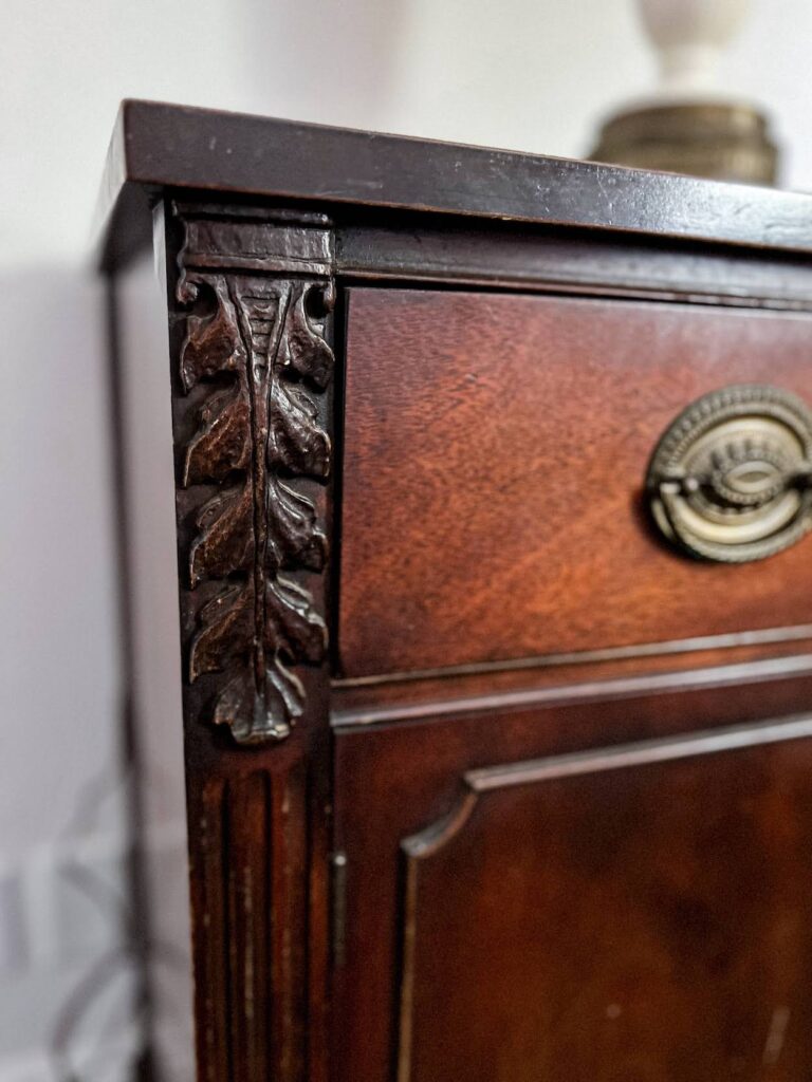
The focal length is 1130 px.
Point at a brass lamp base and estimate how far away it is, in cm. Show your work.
Pixel: (693, 142)
Opposite edges: (600, 135), (777, 150)
Span in the image = √((777 - 600)² + (150 - 135)²) = 178 px
Physical span ≈ 10.6 cm
Depth = focal length × physical span / span in the image = 1130 × 10.6 / 178 = 67.3 cm
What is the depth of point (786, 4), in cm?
84.3
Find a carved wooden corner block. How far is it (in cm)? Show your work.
Pixel: (253, 460)
Opposite edges: (253, 213), (253, 741)
Span in the image = 741 - 213 = 528 px
Physical span ≈ 20.1 cm
Depth = focal length × physical span / span in the image = 1130 × 20.1 / 528 = 43.0 cm
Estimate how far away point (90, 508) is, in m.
0.74
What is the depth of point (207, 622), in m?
0.44
